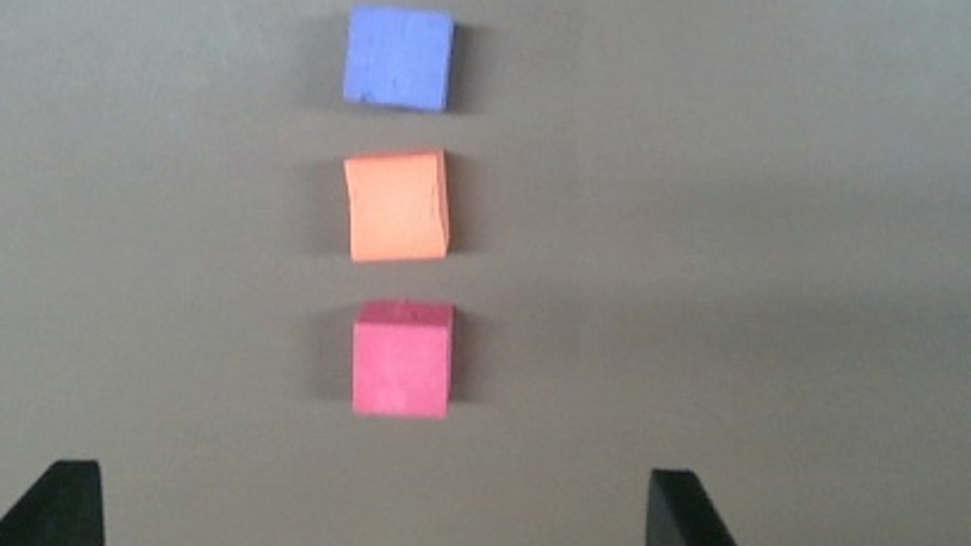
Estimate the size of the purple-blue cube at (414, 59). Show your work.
Actual size ≈ 6.4 cm
Endpoints: (347, 53), (451, 63)
Apparent size = √((451 - 347)² + (63 - 53)²) = 104 px
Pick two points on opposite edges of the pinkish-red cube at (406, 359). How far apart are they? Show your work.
Actual size ≈ 6.3 cm
Endpoints: (351, 357), (451, 361)
Apparent size = √((451 - 351)² + (361 - 357)²) = 100 px
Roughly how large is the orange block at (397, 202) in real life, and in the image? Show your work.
Actual size ≈ 6.7 cm
Endpoints: (394, 154), (402, 261)
Apparent size = √((402 - 394)² + (261 - 154)²) = 107 px
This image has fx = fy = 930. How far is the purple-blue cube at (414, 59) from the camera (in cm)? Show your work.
Depth = focal length · actual size / apparent size = 930 · 6.4 / 104 = 57.2 cm
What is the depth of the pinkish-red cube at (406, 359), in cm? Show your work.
Depth = focal length · actual size / apparent size = 930 · 6.3 / 100 = 58.6 cm
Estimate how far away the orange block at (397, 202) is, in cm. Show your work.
Depth = focal length · actual size / apparent size = 930 · 6.7 / 107 = 58.2 cm
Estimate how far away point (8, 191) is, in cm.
65.0
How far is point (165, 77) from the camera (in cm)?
63.6
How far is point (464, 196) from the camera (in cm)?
63.2
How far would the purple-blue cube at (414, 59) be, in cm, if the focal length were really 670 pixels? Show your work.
Depth = focal length · actual size / apparent size = 670 · 6.4 / 104 = 41.2 cm
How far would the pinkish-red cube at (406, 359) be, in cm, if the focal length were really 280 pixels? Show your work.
Depth = focal length · actual size / apparent size = 280 · 6.3 / 100 = 17.6 cm
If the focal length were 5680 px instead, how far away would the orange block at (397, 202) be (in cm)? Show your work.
Depth = focal length · actual size / apparent size = 5680 · 6.7 / 107 = 355.7 cm
